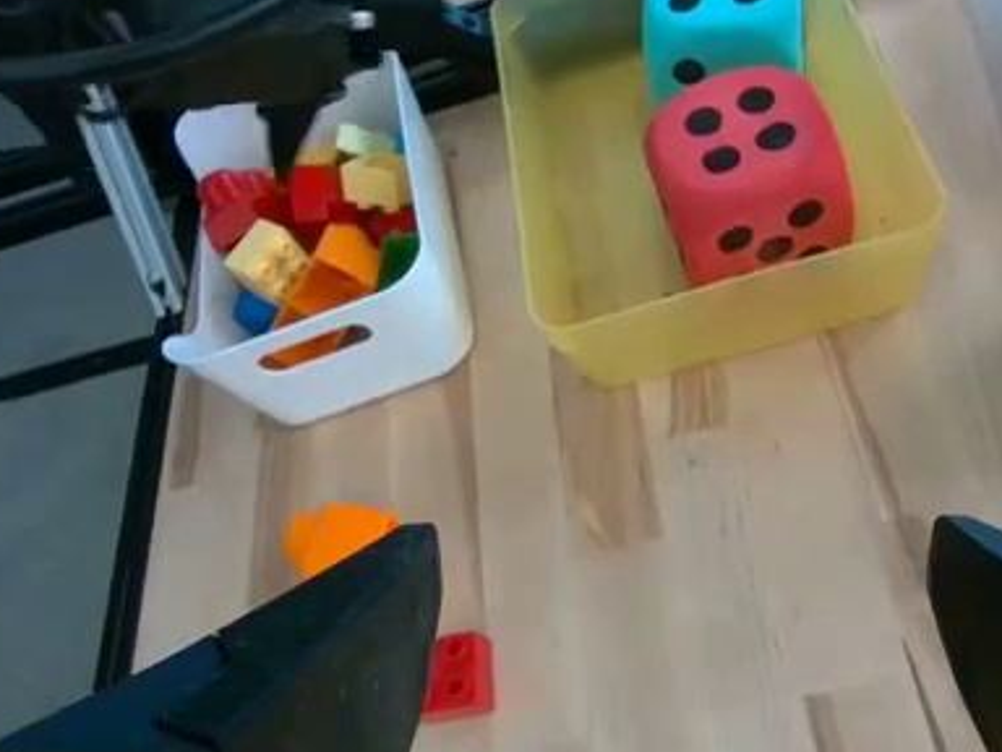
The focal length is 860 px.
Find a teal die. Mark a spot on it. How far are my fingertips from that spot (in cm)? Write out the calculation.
Where the fingertips would meet: at (706, 570), depth ≈ 10.9 cm
Teal die: at (724, 1), depth ≈ 42.3 cm
Forward = object depth - fingertip depth = 42.3 - 10.9 = 31.4 cm
Right of the fingertips ≈ 3.9 cm
Down from the fingertips ≈ -22.9 cm
Distance = sqrt(forward^2 + right^2 + down^2) = sqrt(31.4^2 + 3.9^2 + (-22.9)^2) = 39.1 cm
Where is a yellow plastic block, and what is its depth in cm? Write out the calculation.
Position in the image: (267, 259)
Edge pixels: (248, 287), (289, 236)
Size in the image = sqrt((289 - 248)^2 + (287 - 236)^2) = 65 px
True size ≈ 3.4 cm
Depth = focal length * true size / size in the image = 860 * 3.4 / 65 = 45.0 cm
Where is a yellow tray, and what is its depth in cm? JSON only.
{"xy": [637, 325], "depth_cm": 37.7}
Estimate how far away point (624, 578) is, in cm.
38.0
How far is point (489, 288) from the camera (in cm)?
48.0
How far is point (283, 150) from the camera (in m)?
0.36
